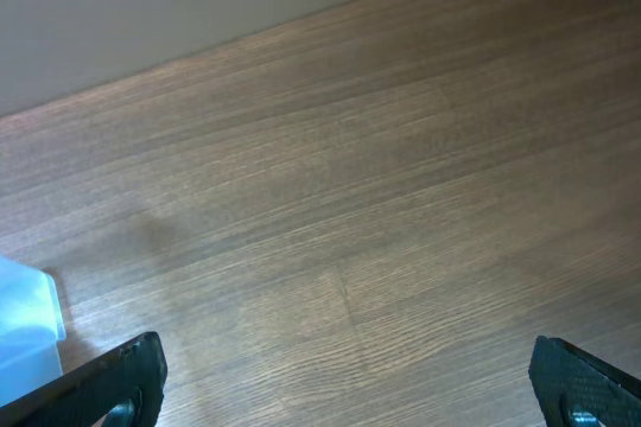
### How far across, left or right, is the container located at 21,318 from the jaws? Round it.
Left 27 centimetres

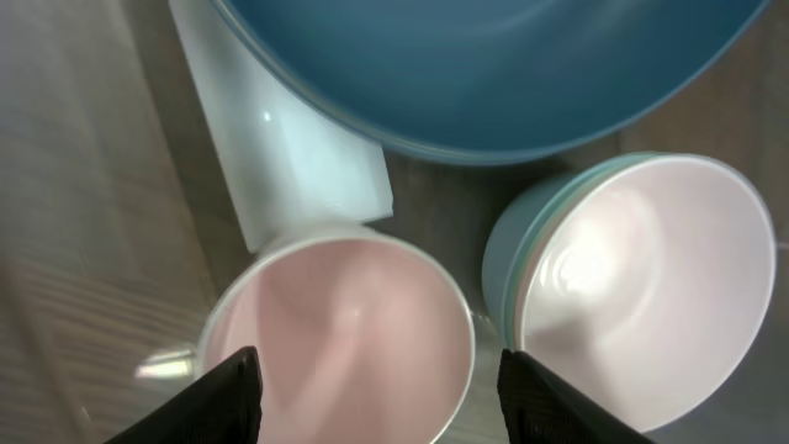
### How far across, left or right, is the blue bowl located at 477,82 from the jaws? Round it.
Right 4 centimetres

